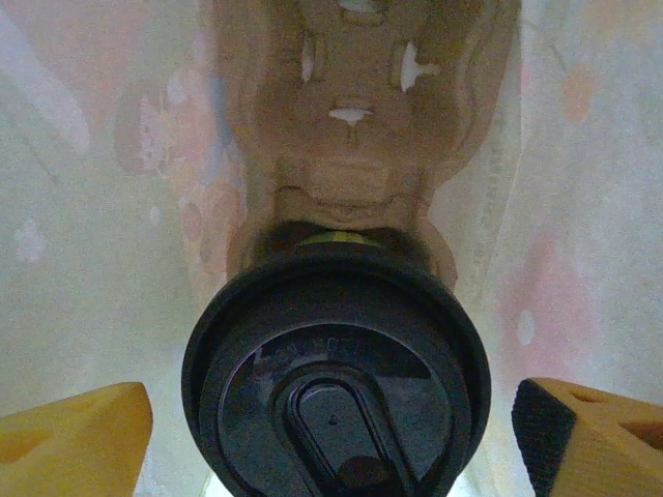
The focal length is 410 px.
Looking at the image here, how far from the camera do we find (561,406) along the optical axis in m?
0.08

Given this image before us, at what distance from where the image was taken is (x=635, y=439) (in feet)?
0.21

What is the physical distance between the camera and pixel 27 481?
58 millimetres

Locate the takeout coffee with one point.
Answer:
(337, 383)

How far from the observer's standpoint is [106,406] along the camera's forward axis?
0.08 m

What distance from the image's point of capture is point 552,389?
0.268 feet

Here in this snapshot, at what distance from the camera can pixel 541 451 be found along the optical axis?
0.08 metres

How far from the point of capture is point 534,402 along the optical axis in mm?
85

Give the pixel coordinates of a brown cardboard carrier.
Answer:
(357,124)

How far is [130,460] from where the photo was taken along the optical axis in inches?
3.39
